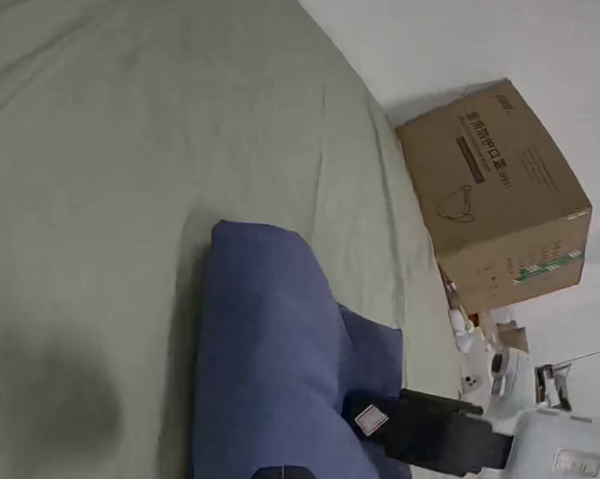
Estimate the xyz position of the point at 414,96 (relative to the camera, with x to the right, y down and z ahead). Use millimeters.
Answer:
(413, -536, 1218)

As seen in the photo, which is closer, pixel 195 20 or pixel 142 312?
pixel 142 312

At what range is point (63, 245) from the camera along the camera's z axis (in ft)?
0.434

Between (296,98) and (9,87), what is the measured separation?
370 millimetres

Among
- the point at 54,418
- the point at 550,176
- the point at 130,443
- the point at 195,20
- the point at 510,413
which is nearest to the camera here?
the point at 54,418

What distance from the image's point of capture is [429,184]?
1.124m

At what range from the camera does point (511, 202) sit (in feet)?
3.044

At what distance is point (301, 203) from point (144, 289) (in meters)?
0.205

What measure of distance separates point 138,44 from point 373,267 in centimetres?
35.2

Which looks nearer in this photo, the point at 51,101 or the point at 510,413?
the point at 51,101

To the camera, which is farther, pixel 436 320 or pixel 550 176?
pixel 550 176

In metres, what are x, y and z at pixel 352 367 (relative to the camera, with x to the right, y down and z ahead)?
(0.039, 0.093, 0.246)

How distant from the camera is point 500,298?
1195mm

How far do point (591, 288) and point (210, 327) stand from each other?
9.160 feet

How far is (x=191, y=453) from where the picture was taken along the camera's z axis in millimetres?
140

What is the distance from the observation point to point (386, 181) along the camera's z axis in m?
0.728

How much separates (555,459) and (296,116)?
1.396 feet

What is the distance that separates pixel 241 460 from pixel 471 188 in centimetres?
108.5

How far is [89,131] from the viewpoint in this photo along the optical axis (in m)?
0.167

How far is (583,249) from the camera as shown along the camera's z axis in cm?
91.6

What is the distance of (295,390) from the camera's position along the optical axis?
16.5 centimetres

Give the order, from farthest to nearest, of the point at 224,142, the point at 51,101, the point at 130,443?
the point at 224,142
the point at 51,101
the point at 130,443

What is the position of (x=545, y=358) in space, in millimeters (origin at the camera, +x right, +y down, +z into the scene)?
(2129, 887, 2466)
